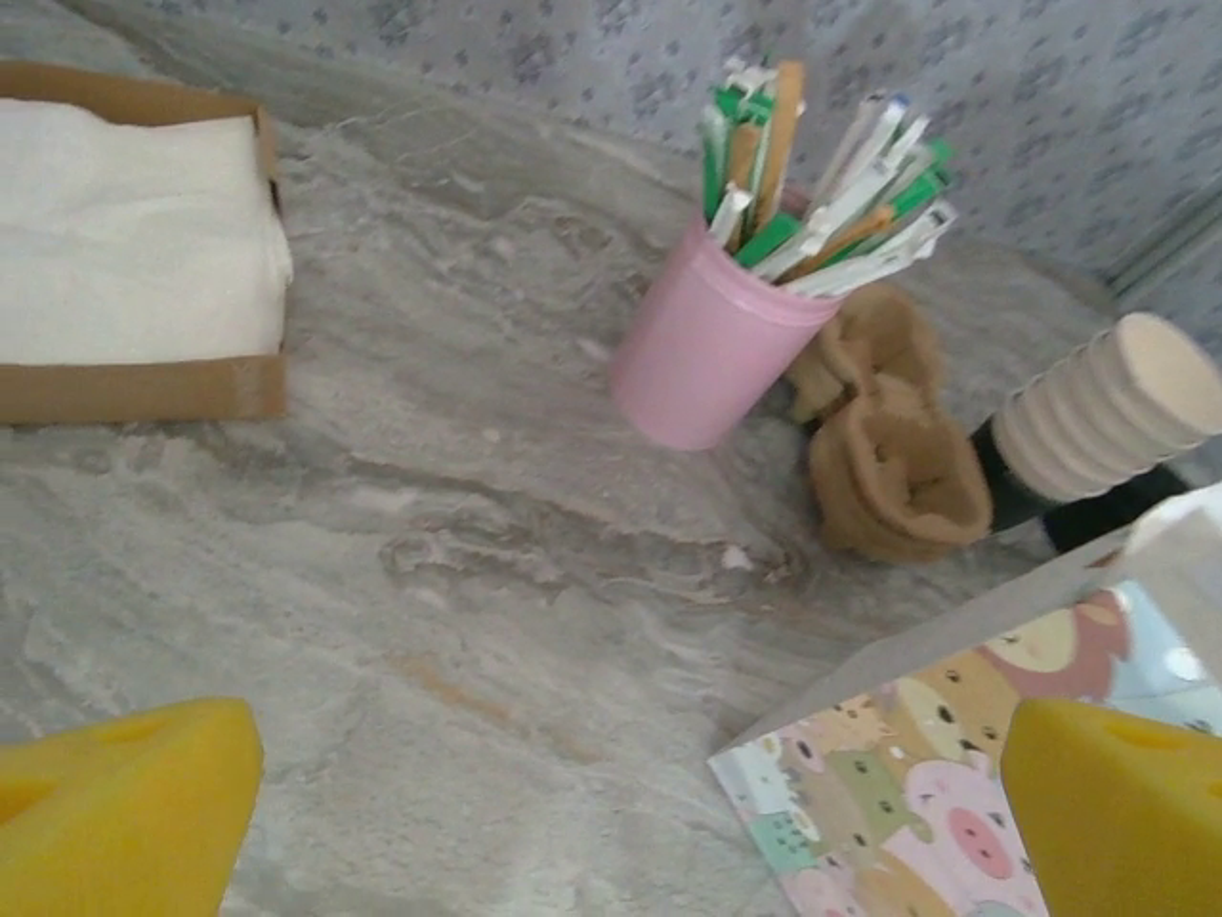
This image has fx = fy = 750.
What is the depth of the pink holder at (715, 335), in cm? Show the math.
True size ≈ 9.6 cm
Edge pixels: (642, 304), (771, 383)
Size in the image = √((771 − 642)² + (383 − 304)²) = 151 px
Depth = focal length × true size ÷ size in the image = 750 × 9.6 ÷ 151 = 47.7 cm
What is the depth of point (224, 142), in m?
0.470
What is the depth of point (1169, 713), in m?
0.206
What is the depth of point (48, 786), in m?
0.069
